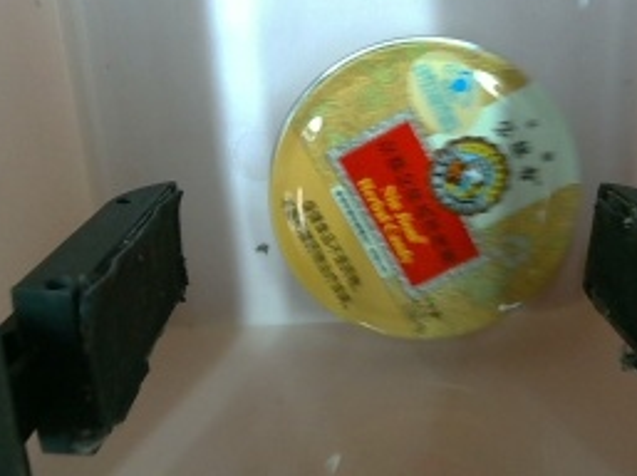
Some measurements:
> Wider than 4 cm? I mean the tin seen at [425, 184]. (yes/no)
yes
> Checking: how far is the tin seen at [425, 184] from my camera right now (cm)?
12.0
